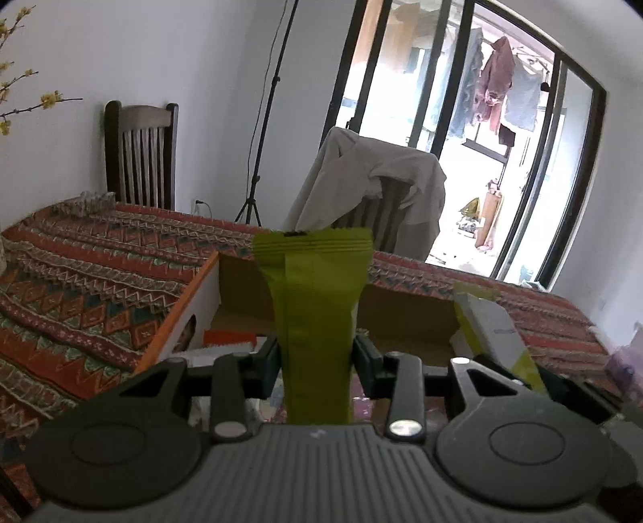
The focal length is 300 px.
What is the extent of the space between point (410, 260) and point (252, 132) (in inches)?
55.98

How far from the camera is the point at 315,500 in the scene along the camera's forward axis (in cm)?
3.9

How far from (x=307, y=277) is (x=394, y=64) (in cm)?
216.0

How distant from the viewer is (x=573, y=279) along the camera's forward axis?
2.131 metres

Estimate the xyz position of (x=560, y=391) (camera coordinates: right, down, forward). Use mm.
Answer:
(163, 83, 141)

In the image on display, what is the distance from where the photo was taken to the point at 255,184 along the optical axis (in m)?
1.618

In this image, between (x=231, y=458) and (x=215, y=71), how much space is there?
1575mm

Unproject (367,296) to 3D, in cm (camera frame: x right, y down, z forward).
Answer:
(5.5, 3.2, 33.8)

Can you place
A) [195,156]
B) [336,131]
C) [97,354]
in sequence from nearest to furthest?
1. [97,354]
2. [336,131]
3. [195,156]

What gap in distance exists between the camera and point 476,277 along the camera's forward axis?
2.083 ft

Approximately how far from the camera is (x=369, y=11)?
1.421 m

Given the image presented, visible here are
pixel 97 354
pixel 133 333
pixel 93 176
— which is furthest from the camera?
pixel 93 176

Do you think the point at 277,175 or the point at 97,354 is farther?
the point at 277,175

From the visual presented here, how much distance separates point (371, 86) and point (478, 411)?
6.655ft

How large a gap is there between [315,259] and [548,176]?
2.801m

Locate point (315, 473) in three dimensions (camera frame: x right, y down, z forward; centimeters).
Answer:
(-0.1, 3.8, 4.6)

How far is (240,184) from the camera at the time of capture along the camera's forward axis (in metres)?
1.775

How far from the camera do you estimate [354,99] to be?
171.6cm

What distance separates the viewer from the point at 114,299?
29.9 cm

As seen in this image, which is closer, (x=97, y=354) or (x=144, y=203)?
(x=97, y=354)

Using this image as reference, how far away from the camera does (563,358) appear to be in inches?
15.64

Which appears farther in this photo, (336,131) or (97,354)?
(336,131)

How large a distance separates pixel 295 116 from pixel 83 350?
1736mm
